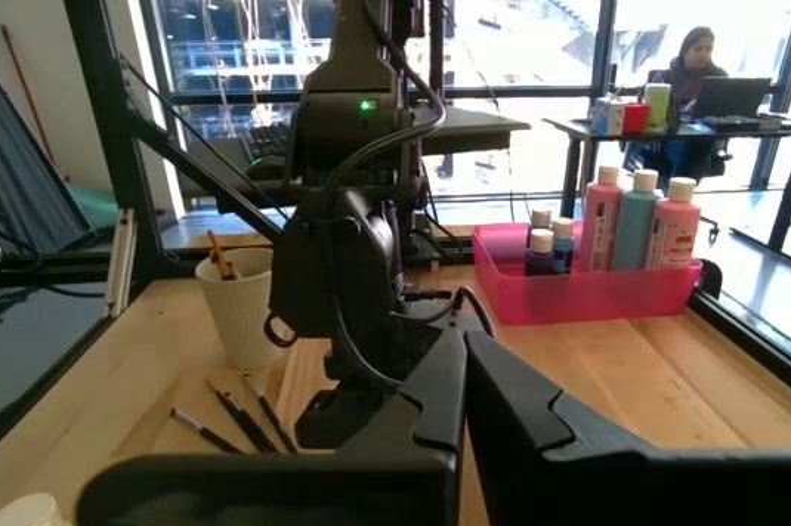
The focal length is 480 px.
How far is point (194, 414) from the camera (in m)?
0.433
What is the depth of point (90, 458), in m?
0.386
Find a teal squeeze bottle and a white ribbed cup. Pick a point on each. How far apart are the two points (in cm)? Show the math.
Teal squeeze bottle: pixel (637, 207), depth ≈ 58.6 cm
White ribbed cup: pixel (240, 296), depth ≈ 44.9 cm
Gap across the image ≈ 44.5 cm
Depth gap = 58.6 - 44.9 = 13.7 cm
Straight-line distance = √(gap across the image² + depth gap²) = √(44.5² + 13.7²) = 46.6 cm
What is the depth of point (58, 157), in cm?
300.8
